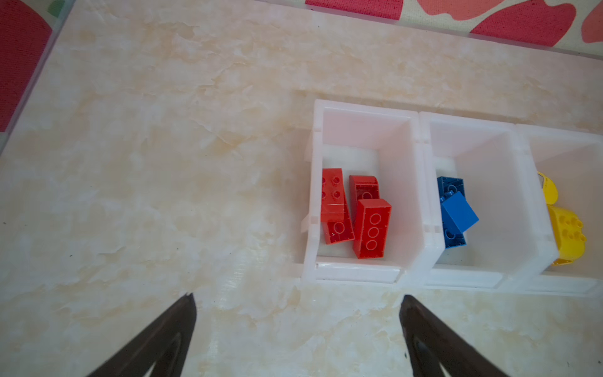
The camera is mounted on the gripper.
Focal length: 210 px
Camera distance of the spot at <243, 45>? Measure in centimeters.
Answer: Somewhere near 33.8 cm.
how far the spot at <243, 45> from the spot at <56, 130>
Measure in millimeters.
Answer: It comes to 275 mm.
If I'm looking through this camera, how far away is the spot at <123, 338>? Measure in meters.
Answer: Somewhere near 0.222 m.
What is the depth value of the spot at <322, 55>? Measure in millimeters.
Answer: Estimated at 349 mm.
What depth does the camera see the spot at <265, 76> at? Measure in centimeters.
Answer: Approximately 32.7 cm.
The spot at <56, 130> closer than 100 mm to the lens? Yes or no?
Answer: No
